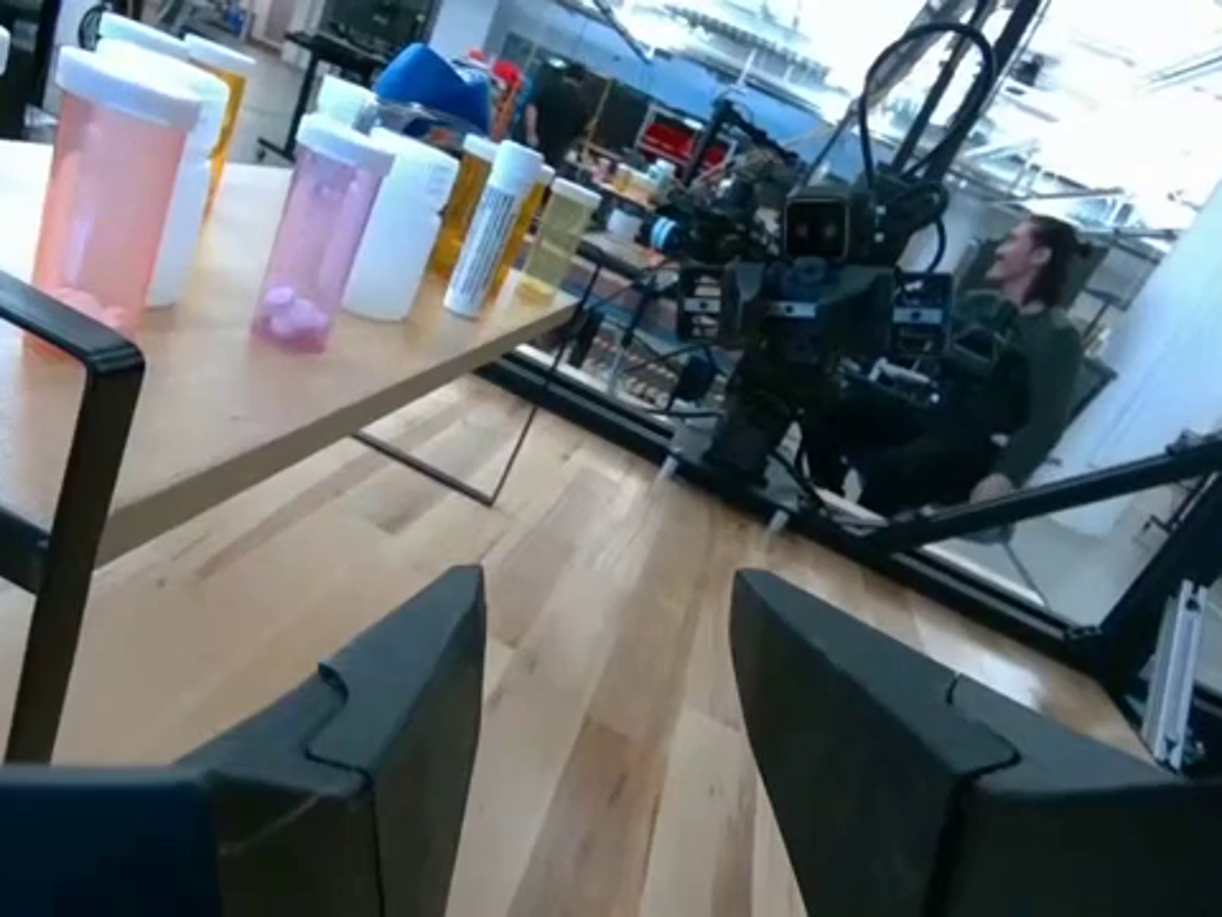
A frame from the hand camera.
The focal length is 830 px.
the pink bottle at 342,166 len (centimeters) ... 6
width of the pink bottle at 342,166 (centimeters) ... 2
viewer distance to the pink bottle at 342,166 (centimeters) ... 22
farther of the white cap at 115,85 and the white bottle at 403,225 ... white bottle
